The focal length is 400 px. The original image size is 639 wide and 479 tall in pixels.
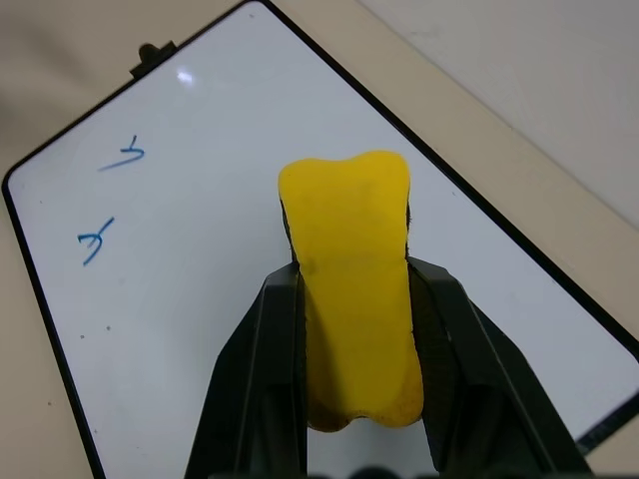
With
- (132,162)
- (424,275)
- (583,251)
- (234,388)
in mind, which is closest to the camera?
(234,388)

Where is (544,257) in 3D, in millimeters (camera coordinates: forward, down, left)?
(169, 8, -99)

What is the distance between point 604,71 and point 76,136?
300 mm

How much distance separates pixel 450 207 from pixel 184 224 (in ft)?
0.44

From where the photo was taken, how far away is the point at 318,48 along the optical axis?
226 mm

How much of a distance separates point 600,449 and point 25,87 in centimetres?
39.0

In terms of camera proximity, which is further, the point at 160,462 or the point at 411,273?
the point at 160,462

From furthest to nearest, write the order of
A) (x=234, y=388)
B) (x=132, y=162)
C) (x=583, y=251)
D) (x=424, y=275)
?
(x=132, y=162) → (x=583, y=251) → (x=424, y=275) → (x=234, y=388)

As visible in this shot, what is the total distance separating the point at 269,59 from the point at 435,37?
0.317ft

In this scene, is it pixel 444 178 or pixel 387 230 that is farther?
pixel 444 178

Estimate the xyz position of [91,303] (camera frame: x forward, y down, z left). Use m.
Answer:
(0.202, 0.033, 0.115)

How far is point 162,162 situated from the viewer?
0.730 feet

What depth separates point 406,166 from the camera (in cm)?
10.2

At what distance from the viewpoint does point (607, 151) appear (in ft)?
0.60

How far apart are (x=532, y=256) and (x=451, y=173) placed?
5.3cm

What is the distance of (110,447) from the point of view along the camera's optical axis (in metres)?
0.18

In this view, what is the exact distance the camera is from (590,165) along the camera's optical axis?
18.3 centimetres

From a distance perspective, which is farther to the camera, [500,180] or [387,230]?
[500,180]

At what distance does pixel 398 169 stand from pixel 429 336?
0.04 meters

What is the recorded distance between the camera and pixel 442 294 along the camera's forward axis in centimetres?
8.0

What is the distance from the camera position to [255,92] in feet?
0.73

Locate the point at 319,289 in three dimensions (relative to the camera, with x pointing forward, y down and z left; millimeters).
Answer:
(91, 12, -1)

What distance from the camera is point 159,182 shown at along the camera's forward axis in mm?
218
